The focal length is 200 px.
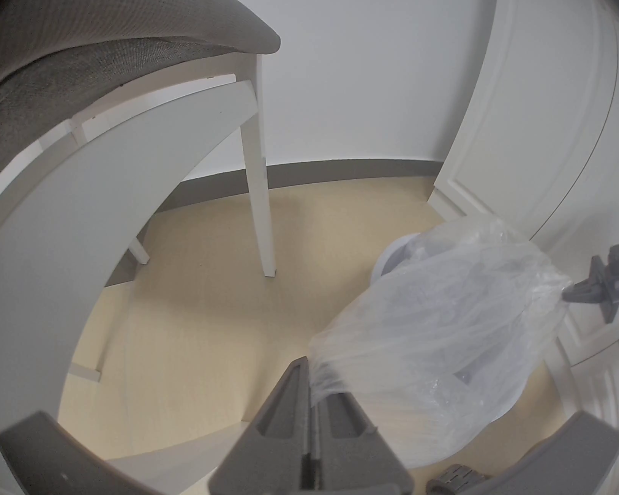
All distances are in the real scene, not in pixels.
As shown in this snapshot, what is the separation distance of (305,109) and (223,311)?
61.5 cm

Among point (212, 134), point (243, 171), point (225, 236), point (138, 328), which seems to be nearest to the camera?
point (212, 134)

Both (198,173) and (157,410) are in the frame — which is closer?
(157,410)

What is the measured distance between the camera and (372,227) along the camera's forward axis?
2.006ft

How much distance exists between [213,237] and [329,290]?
0.357 meters

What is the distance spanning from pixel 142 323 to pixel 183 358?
0.462ft

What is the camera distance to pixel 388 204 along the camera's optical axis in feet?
2.325

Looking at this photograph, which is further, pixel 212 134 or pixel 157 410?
pixel 157 410

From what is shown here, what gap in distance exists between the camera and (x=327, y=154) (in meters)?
0.697

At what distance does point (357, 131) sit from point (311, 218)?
378 mm

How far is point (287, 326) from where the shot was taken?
15.12 inches

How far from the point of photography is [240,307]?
402 millimetres

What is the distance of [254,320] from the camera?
385mm

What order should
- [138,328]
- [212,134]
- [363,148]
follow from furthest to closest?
[363,148]
[138,328]
[212,134]

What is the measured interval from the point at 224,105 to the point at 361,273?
0.445m

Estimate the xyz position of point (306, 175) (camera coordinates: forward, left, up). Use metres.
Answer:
(0.729, 0.011, 0.273)

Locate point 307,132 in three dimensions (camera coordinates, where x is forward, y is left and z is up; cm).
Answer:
(60.8, 0.7, 38.3)

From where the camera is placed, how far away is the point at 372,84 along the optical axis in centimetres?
53.6

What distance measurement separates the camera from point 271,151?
0.621 metres

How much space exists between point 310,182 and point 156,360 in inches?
28.93

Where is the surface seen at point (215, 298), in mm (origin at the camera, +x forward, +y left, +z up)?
(409, 213, -112)

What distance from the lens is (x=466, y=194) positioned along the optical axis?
1.834 feet

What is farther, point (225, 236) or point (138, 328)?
point (225, 236)
